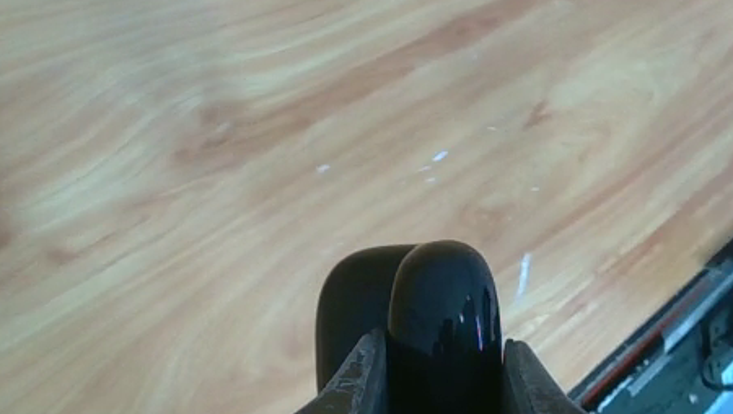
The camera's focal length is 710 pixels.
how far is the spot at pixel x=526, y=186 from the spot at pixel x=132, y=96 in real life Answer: Around 9.0 inches.
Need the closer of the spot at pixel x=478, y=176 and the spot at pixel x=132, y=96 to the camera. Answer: It's the spot at pixel x=132, y=96.
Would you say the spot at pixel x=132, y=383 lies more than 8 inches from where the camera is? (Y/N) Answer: Y.
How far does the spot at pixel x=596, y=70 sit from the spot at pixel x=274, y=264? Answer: Looks like 9.4 inches.
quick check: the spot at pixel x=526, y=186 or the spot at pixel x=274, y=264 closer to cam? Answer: The spot at pixel x=274, y=264, by the look of it.
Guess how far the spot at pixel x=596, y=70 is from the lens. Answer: Its depth is about 17.0 inches.
